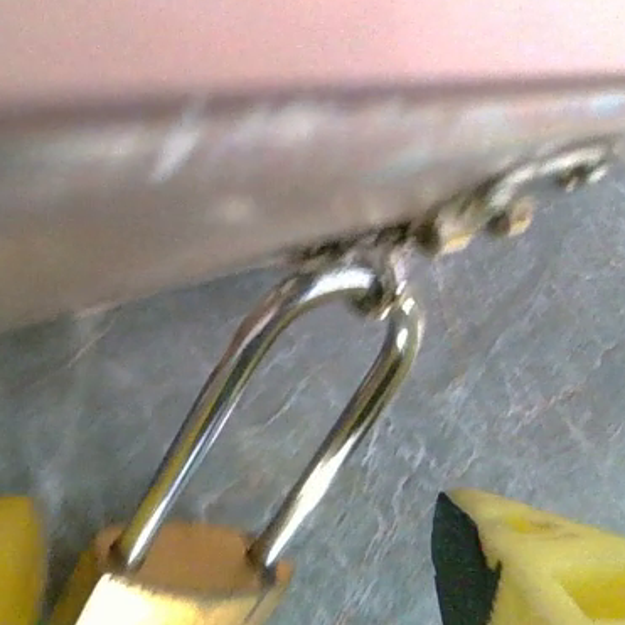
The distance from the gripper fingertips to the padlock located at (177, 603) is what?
13 millimetres.
